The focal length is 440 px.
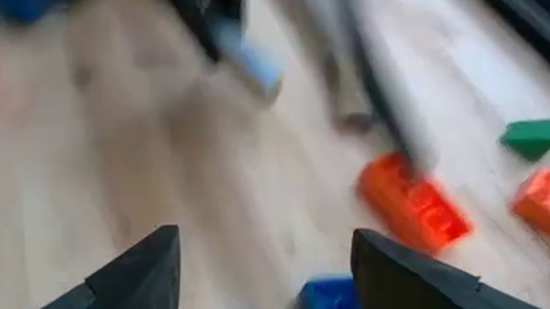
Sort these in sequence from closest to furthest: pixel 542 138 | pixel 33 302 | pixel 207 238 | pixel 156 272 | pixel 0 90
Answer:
1. pixel 156 272
2. pixel 33 302
3. pixel 207 238
4. pixel 0 90
5. pixel 542 138

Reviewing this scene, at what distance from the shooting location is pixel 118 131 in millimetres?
269

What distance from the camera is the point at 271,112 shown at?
31.1cm

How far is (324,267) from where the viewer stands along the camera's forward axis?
0.809 ft

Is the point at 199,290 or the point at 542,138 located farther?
the point at 542,138

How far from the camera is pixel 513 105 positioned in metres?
0.378

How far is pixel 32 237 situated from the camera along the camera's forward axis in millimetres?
215

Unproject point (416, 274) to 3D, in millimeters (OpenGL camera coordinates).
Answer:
(25, -21, -79)

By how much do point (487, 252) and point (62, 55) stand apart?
307mm

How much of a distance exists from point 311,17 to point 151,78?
162mm

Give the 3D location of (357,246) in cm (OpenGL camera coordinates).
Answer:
(1.9, -2.2, -10.5)

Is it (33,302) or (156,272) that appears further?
(33,302)

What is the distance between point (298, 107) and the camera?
320 mm

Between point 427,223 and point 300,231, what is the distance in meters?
0.071

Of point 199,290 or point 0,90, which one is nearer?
point 199,290

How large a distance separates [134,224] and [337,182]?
0.128m

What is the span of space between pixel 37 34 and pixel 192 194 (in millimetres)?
172

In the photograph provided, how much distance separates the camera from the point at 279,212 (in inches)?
10.30

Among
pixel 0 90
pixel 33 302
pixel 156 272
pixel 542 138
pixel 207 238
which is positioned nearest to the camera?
pixel 156 272

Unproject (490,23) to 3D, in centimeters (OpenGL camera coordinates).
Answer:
(20.6, 12.6, -45.2)

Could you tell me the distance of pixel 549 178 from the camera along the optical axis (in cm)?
30.1

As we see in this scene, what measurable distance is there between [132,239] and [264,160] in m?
0.097

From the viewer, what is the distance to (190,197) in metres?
0.254
